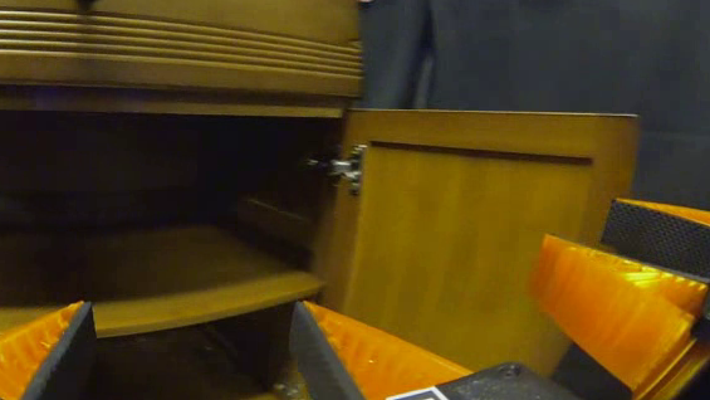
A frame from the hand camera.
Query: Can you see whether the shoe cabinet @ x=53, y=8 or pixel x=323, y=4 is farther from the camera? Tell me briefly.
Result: Ranking the shoe cabinet @ x=53, y=8 and pixel x=323, y=4 by depth, the farther comes out as pixel x=323, y=4.
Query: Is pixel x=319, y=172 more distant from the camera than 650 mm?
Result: No.
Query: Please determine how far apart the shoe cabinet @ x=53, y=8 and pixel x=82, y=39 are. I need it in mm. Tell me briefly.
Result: A straight line from the shoe cabinet @ x=53, y=8 to pixel x=82, y=39 would be 31 mm long.
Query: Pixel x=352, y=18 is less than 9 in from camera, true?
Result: No.
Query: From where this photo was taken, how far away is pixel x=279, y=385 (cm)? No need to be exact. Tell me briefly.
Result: From the lens, pixel x=279, y=385 is about 51 cm away.
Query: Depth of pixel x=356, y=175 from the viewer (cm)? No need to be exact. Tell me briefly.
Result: Looking through the camera, pixel x=356, y=175 is about 35 cm away.
